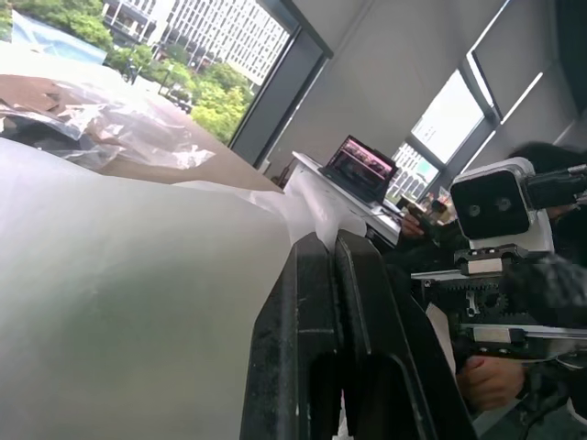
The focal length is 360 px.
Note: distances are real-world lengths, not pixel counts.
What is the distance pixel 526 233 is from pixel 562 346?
0.188ft

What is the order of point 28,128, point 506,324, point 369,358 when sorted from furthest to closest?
point 28,128 → point 506,324 → point 369,358

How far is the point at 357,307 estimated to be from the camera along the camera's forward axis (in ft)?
0.205

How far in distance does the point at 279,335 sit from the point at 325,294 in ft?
0.038

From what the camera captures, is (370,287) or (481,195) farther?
(481,195)

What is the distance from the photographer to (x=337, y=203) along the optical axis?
4.11 inches

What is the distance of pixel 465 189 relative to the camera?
199 millimetres

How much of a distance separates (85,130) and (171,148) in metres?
0.122

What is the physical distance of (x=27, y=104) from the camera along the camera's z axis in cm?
31.6

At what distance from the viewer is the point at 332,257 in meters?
0.083

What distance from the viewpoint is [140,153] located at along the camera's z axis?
1.380 feet

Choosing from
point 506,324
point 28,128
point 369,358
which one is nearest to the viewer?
point 369,358

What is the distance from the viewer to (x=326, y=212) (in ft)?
0.320

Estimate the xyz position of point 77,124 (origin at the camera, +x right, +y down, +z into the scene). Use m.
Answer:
(-0.212, -0.096, 0.353)

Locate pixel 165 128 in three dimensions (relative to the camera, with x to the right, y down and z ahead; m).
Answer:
(-0.170, -0.124, 0.480)

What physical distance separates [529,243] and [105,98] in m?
0.436

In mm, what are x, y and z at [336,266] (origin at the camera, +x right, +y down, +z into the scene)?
(9, 10, 78)

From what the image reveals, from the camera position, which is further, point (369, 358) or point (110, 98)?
point (110, 98)

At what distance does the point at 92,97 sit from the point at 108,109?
0.77 inches

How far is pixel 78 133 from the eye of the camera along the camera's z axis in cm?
35.0

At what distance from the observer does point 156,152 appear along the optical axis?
0.448 m

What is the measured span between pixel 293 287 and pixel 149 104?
0.486 m

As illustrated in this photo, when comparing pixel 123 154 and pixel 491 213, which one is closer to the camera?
pixel 491 213
